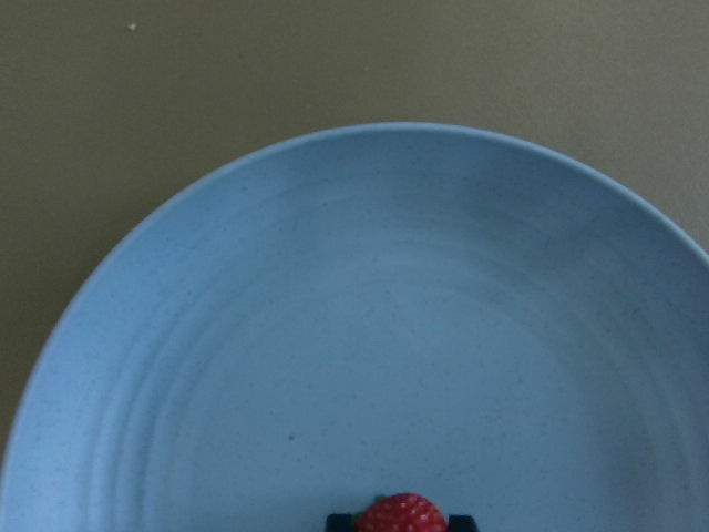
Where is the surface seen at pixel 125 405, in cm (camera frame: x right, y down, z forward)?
(-7.5, 4.6, 16.8)

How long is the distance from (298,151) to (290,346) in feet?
0.21

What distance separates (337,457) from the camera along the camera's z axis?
167mm

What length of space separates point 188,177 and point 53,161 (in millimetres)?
52

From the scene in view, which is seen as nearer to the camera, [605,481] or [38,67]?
[605,481]

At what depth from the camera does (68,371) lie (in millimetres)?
160

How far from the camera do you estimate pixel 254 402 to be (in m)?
0.17

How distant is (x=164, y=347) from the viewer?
0.17 meters

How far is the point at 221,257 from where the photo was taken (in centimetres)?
17.3

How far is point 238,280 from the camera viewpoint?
176mm

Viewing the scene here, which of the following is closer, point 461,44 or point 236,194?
point 236,194

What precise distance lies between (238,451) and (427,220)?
0.10 m

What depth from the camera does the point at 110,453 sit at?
16.6 centimetres

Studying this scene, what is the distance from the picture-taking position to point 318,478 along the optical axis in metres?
0.17

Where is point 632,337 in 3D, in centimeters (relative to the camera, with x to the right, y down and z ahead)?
(8.9, 2.4, 16.5)

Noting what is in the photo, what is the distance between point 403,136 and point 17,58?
158 millimetres

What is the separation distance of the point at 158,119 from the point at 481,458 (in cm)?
16.6

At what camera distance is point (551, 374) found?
169mm

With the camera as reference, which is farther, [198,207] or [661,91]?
[661,91]

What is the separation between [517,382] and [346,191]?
0.280ft

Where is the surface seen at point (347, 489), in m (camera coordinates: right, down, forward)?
(-0.003, 0.073, 0.165)
